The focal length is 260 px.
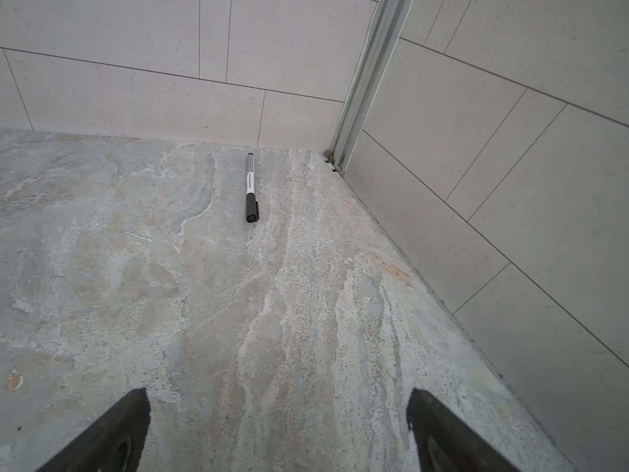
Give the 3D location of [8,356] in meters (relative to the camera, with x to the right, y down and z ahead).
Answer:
(-0.184, 0.067, 0.135)

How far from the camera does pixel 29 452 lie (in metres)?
0.11

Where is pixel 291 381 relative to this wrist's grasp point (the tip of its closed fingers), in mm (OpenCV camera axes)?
(-6, 40, 85)

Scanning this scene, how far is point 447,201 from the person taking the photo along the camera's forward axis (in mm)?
337

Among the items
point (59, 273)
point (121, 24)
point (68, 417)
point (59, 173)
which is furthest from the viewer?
point (121, 24)

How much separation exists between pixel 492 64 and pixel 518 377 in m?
0.29

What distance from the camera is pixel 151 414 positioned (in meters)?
0.14

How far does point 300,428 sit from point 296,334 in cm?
5.9

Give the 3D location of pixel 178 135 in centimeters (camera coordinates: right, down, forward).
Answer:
(-20.5, -13.9, 37.4)

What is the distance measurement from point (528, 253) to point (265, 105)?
0.36 meters

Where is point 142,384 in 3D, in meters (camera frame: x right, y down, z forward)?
(-0.106, 0.085, 0.148)

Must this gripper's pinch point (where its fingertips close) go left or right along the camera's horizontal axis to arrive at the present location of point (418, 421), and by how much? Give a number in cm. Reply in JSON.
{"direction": "right", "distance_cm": 4.6}

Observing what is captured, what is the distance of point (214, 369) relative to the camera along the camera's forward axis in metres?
0.17

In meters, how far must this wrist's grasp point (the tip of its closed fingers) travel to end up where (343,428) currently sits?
0.10

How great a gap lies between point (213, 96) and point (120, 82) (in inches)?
4.60

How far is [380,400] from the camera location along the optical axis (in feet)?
0.62

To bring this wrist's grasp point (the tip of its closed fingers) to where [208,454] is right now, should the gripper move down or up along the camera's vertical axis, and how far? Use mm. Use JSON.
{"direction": "down", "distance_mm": 59}

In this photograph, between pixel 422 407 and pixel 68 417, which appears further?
pixel 68 417

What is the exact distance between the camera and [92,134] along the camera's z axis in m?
0.33

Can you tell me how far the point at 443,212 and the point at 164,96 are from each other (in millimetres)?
390

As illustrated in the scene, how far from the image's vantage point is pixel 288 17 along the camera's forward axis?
0.35 m

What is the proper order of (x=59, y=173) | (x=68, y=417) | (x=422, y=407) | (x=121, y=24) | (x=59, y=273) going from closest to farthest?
(x=422, y=407) < (x=68, y=417) < (x=59, y=273) < (x=59, y=173) < (x=121, y=24)

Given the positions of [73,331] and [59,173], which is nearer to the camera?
[73,331]

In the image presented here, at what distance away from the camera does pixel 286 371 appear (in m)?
0.18

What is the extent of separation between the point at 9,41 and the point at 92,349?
0.36 meters

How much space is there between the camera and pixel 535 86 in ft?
0.86

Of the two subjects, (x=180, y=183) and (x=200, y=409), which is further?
(x=180, y=183)
